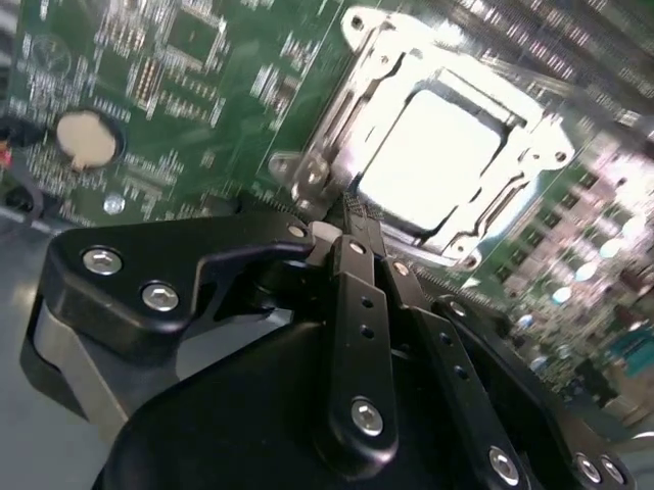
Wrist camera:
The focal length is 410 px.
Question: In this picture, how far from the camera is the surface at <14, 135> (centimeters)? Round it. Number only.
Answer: 13

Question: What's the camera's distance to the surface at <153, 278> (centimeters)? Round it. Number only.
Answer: 7

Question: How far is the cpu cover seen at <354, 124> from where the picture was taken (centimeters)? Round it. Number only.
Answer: 14

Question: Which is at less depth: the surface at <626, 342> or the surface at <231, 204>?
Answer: surface at <231, 204>

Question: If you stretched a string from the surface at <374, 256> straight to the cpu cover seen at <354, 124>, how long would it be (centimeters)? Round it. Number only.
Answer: 5

